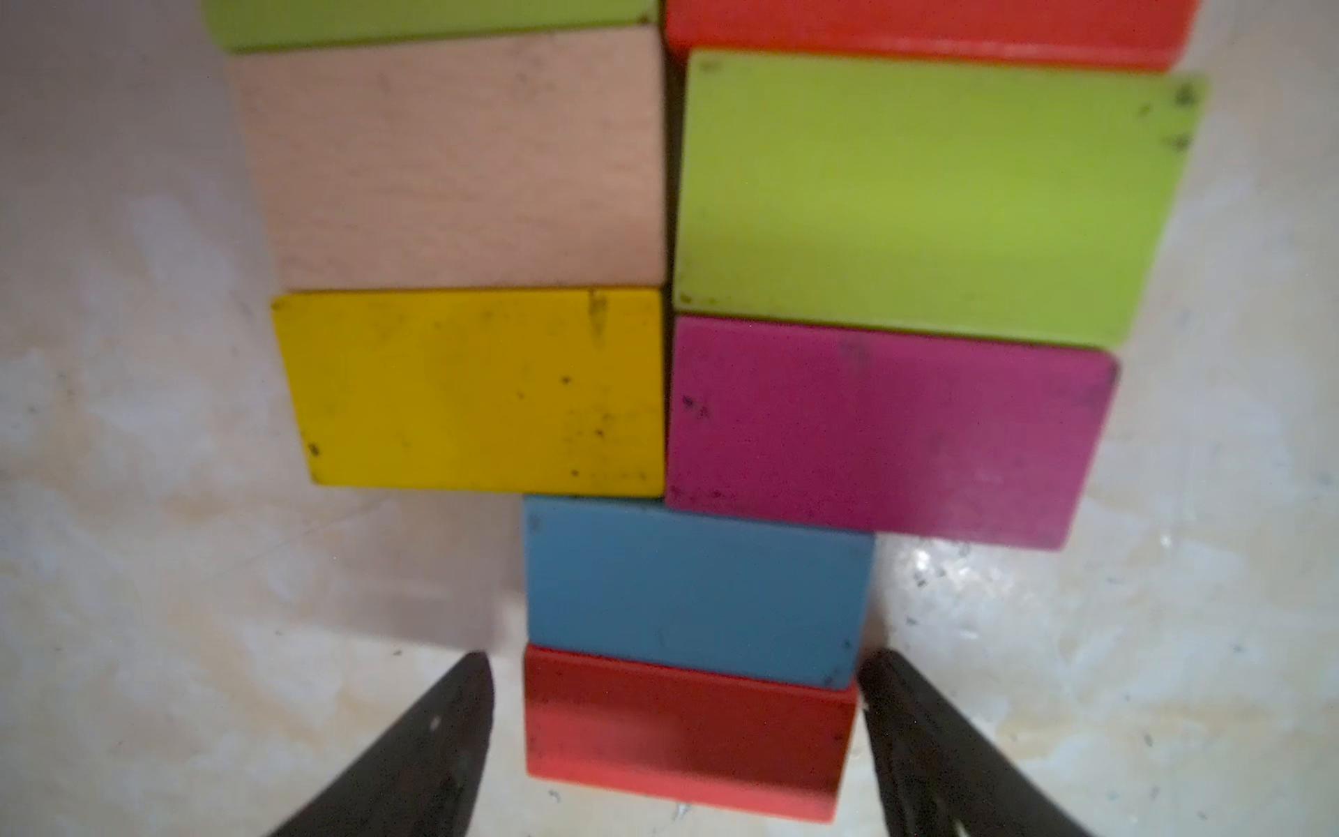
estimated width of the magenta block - 28 mm.
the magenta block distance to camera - 67 mm.
